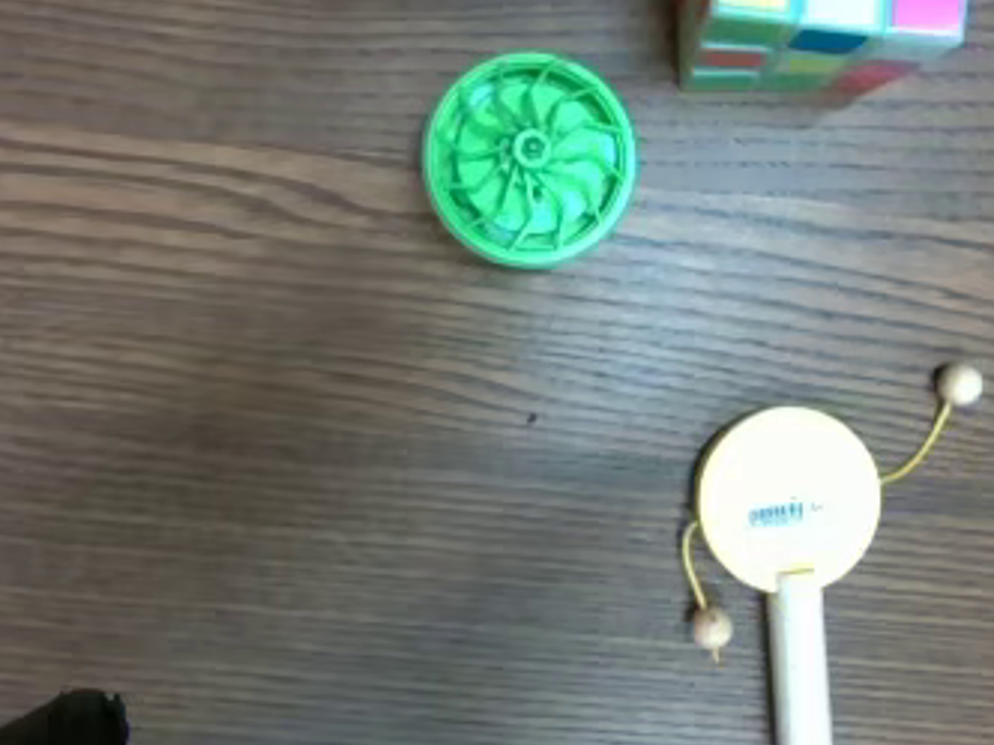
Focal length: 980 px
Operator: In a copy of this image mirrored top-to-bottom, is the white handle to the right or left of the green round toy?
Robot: right
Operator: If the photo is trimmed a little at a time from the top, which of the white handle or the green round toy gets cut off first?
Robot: the green round toy
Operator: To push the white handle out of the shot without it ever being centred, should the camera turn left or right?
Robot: left
